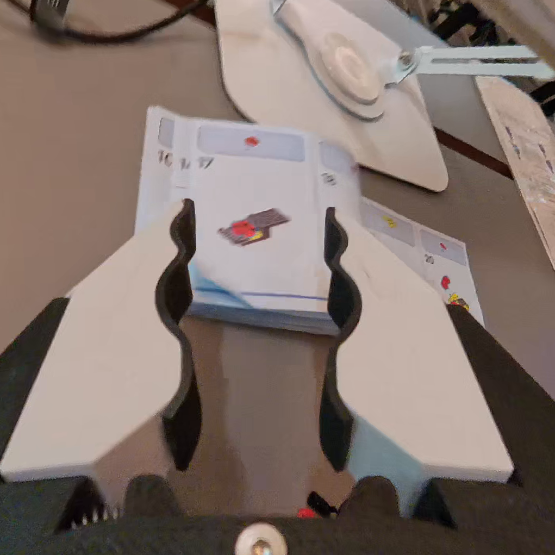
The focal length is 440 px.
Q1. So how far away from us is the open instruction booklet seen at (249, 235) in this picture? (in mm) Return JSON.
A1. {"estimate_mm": 206}

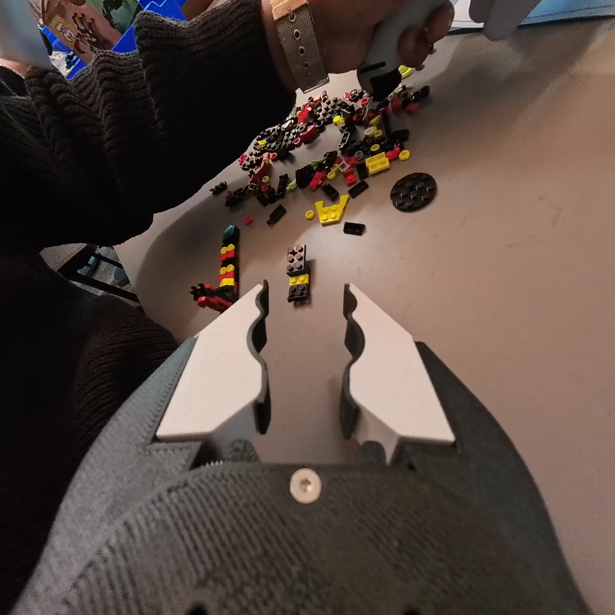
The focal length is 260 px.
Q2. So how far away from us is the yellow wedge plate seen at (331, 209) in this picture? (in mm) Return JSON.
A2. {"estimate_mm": 223}

